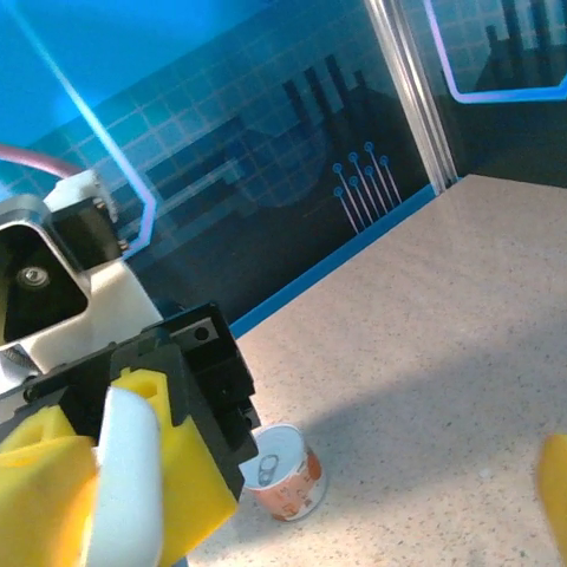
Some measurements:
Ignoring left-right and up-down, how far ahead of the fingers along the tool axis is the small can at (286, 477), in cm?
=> 23.9
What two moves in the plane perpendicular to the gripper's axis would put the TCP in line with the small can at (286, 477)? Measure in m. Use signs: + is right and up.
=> (-0.024, -0.276)
